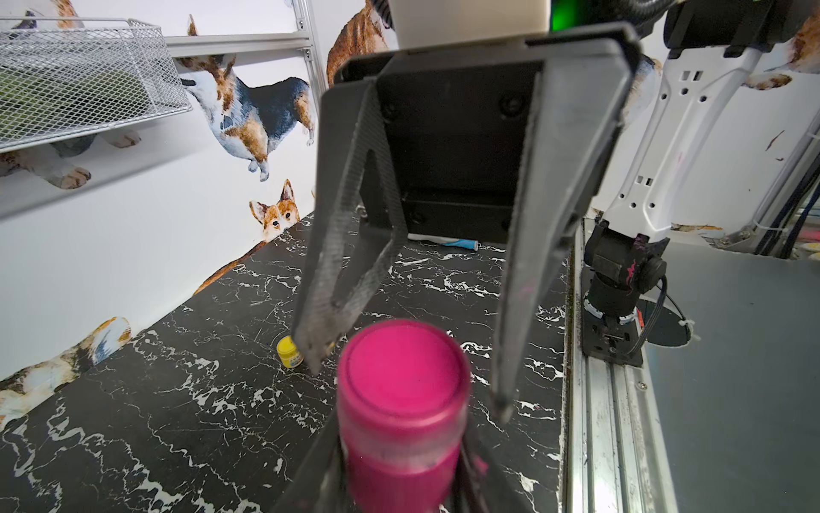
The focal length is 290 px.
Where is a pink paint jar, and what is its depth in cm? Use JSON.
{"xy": [402, 396], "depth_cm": 6.2}
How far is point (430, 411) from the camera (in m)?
0.06
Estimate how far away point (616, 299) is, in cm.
42.6
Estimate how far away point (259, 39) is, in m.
0.66
